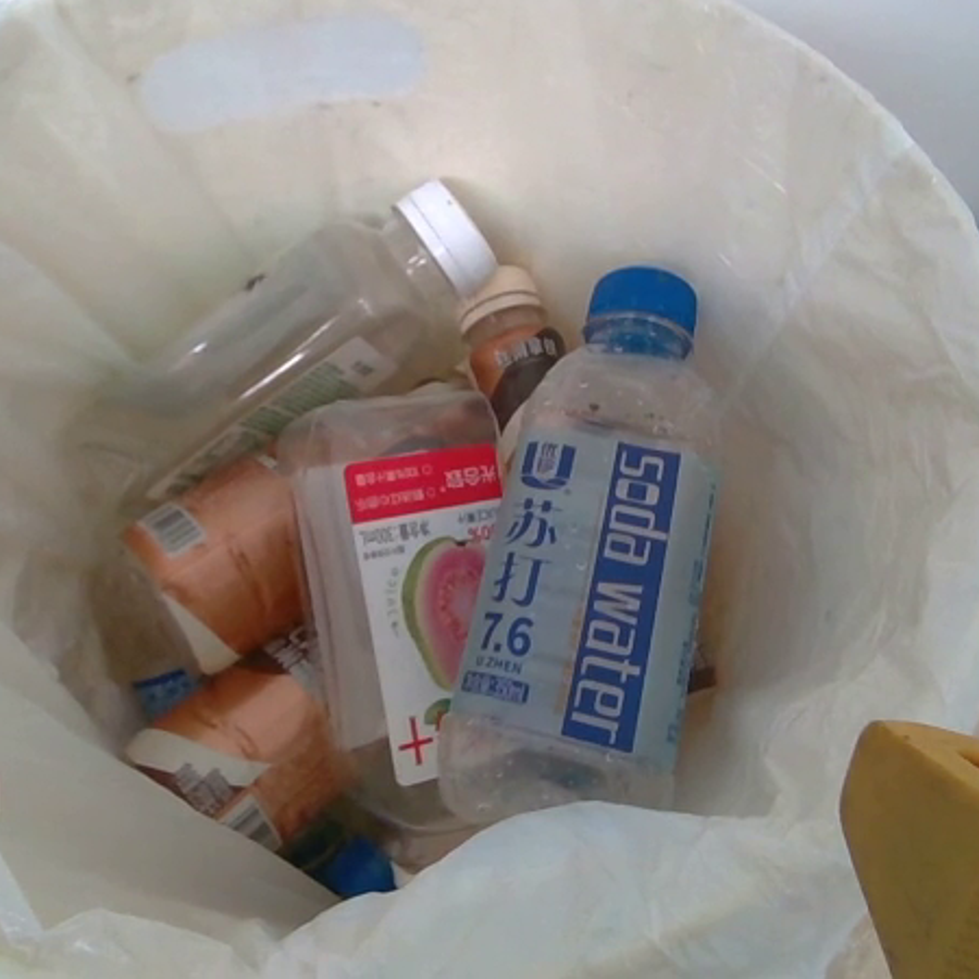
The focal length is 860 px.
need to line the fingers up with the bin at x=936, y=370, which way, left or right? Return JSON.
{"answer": "right"}
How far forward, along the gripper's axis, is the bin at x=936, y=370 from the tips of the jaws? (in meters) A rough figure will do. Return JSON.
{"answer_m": 0.10}
